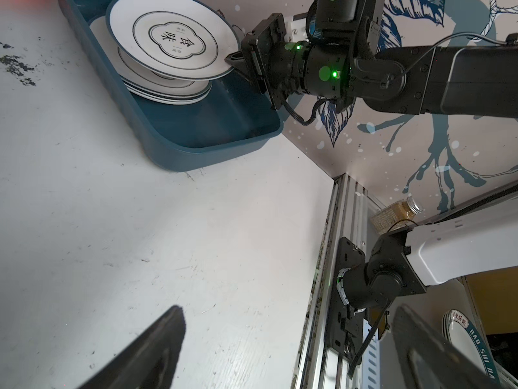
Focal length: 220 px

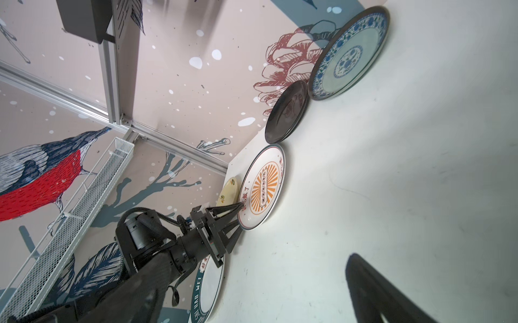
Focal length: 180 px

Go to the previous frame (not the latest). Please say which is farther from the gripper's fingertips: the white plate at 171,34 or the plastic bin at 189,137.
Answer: The white plate
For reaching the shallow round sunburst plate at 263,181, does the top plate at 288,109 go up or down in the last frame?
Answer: Down
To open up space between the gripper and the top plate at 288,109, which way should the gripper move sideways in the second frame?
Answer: Left
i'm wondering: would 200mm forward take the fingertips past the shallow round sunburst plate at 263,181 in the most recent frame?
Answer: Nope
